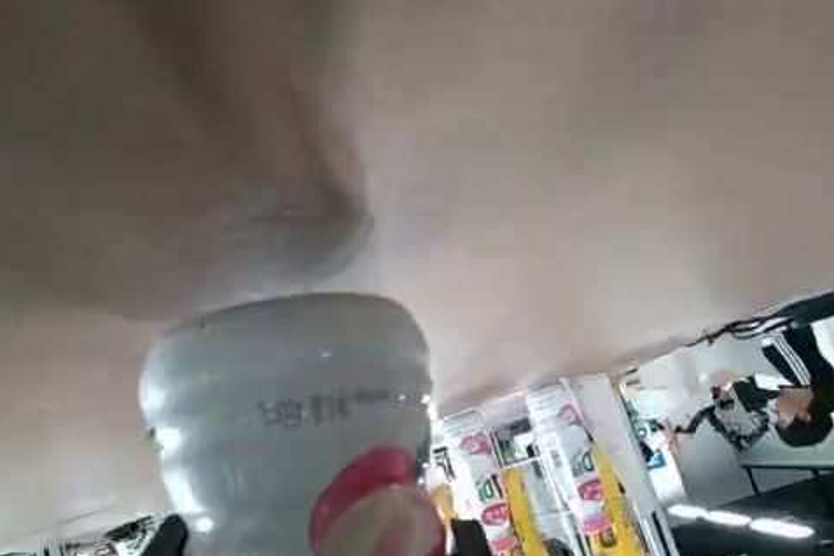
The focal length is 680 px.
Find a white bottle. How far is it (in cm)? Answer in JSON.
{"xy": [284, 406], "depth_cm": 11.2}
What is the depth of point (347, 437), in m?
0.113
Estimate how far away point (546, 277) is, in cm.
24.4
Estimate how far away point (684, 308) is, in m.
0.492
